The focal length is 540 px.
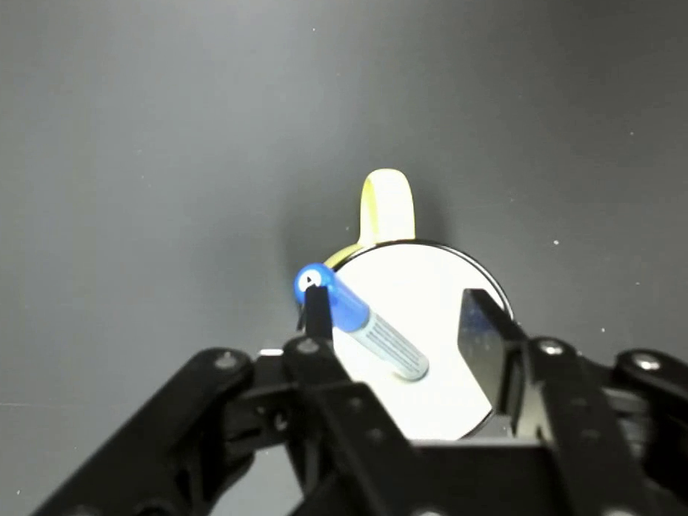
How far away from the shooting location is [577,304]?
0.34 meters

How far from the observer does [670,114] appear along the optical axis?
33.3cm

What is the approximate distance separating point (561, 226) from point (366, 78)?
0.472ft

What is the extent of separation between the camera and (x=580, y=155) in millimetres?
330

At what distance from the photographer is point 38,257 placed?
0.30 metres

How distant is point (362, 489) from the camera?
0.247 feet

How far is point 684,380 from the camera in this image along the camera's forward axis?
11.7cm

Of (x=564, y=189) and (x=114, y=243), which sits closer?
(x=114, y=243)

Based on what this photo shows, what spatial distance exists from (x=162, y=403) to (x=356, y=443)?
3.9 cm

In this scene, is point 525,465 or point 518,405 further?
point 518,405

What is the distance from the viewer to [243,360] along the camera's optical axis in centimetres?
11.7

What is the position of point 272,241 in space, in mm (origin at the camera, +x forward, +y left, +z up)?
(316, 42, 10)

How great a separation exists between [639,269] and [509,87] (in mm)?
133

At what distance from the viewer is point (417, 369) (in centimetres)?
23.7

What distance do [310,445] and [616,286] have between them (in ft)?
0.95

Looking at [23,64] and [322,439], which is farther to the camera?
[23,64]

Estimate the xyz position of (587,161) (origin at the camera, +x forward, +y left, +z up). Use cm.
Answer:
(33.0, -14.2, 5.7)

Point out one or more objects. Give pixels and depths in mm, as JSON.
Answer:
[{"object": "marker", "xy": [368, 326], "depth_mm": 221}]
